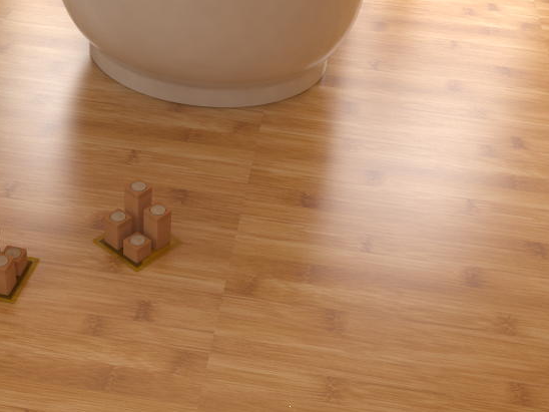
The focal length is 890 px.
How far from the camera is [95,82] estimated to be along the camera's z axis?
8.03 feet

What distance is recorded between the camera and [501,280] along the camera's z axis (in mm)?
1975

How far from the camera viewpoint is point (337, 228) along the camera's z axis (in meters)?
2.06

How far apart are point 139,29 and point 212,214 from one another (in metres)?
0.49

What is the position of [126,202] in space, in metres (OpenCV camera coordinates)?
(-0.32, -0.01, 1.92)

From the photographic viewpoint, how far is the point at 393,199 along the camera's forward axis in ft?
7.10

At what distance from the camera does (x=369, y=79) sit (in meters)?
2.61

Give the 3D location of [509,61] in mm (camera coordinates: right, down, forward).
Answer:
(717, -440, 2782)

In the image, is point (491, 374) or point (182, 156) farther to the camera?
point (182, 156)

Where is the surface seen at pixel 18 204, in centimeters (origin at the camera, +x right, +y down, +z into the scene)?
(-58, 0, 200)

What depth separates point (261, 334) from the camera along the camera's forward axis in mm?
1767

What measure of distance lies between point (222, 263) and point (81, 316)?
0.34 m

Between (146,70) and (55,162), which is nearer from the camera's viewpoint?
(55,162)

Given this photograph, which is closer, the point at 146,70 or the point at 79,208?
the point at 79,208

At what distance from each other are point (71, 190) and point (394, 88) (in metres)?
1.02

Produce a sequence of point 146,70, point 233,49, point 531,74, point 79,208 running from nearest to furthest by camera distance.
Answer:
point 79,208 → point 233,49 → point 146,70 → point 531,74

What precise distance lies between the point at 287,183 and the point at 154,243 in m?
0.41

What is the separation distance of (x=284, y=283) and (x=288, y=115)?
66cm

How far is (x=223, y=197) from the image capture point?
6.89 feet

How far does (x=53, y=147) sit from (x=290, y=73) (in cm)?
64

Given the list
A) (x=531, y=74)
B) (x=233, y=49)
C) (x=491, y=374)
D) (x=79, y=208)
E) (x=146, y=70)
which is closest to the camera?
(x=491, y=374)

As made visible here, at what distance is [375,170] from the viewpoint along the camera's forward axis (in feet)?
7.39

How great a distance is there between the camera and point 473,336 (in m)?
1.83
